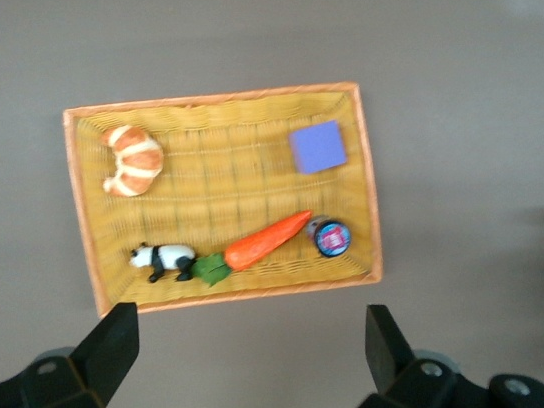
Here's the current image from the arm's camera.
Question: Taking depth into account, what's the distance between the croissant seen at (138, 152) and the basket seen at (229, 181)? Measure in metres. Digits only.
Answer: 0.14

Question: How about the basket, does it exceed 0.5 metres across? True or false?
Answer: false

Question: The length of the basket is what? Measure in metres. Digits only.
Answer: 0.40

